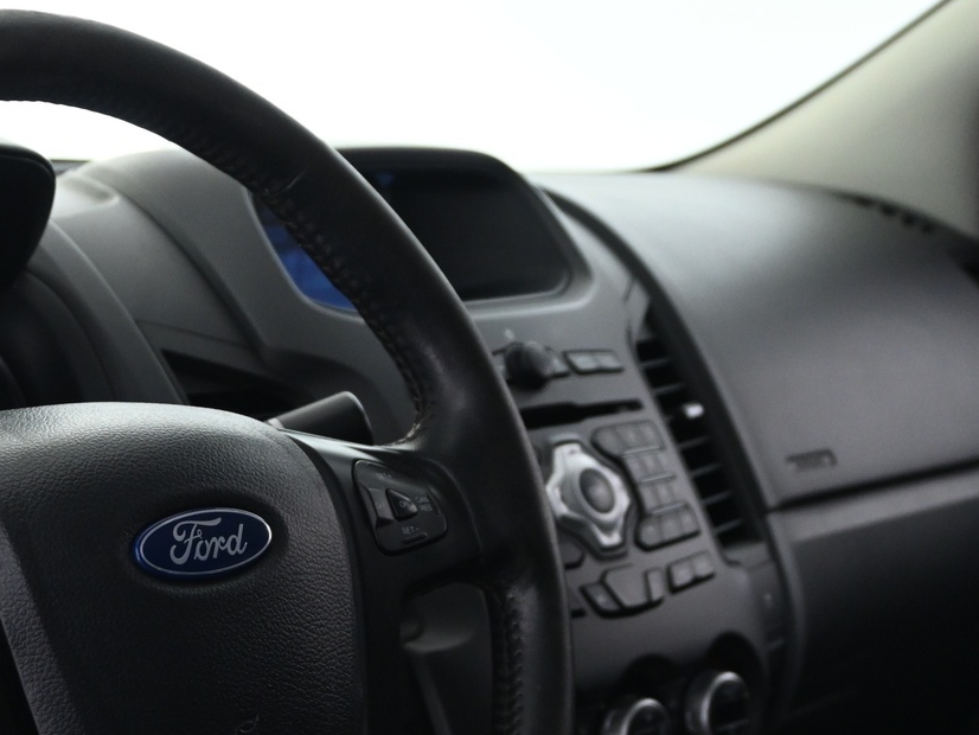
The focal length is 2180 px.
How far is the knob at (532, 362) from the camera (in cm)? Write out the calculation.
Opposite edges: (503, 367), (568, 367)
Real size ≈ 3.1 cm
Size in the image = 568 − 503 = 65 px
Distance = focal length × real size / size in the image = 2180 × 3.1 / 65 = 104.0 cm
